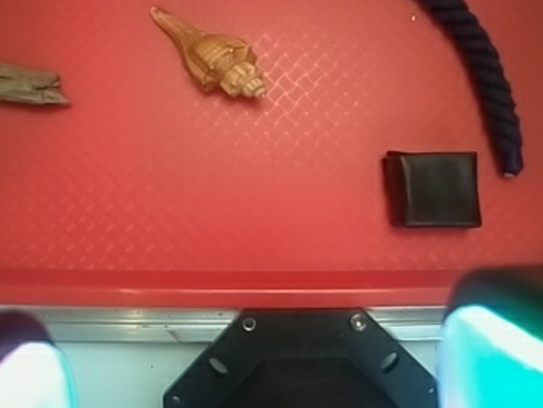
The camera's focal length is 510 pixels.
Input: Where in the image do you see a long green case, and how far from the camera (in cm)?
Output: I'd need a view that shows the long green case, and this one doesn't.
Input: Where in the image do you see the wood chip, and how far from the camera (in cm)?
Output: (16, 85), 27 cm
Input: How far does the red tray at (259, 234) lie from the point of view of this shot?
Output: 29 cm from the camera.
